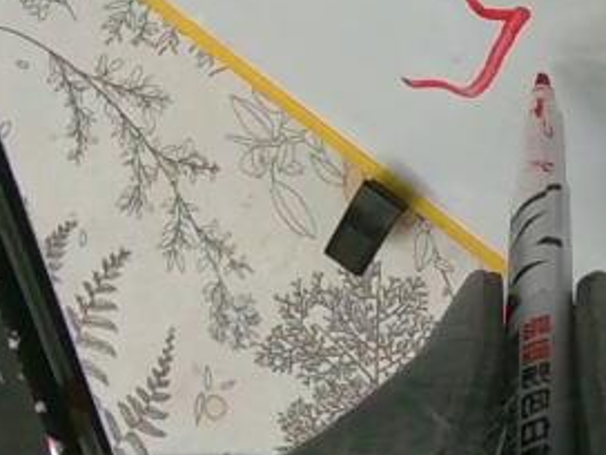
Question: need distance the spot at pixel (x=366, y=105) to the spot at pixel (x=448, y=139)
Use millimetres. Tell me briefly.
Answer: Around 26 mm.

Question: Is the spot at pixel (x=92, y=1) less than 600 mm away from where the picture was taken? Reply YES or NO.
Answer: YES.

Question: Pick the farther one: the spot at pixel (x=74, y=444) or the spot at pixel (x=304, y=47). Answer in a sentence.
Answer: It's the spot at pixel (x=74, y=444).

Question: Looking at this photo, what's the depth of the spot at pixel (x=366, y=105) in millimetres? Answer in a sentence.
Answer: It's roughly 251 mm from the lens.

Question: Can you tell if the spot at pixel (x=448, y=139) is more than 100 mm away from the camera? Reply YES or NO.
Answer: YES.

Question: How far into the scene is the spot at pixel (x=92, y=391), counting from the camera in millimetres? Tell me briefly.
Answer: 337 mm from the camera.

Question: From the camera, how far is the spot at pixel (x=85, y=275) in millimetres? Tell me briefly.
Answer: 333 mm from the camera.

